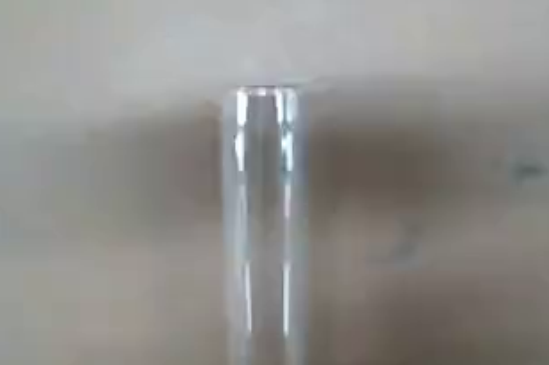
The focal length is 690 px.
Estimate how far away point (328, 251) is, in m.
0.174
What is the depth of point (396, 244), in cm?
17.3
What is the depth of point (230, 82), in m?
0.167
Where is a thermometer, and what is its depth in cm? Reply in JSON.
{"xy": [264, 301], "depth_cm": 17.6}
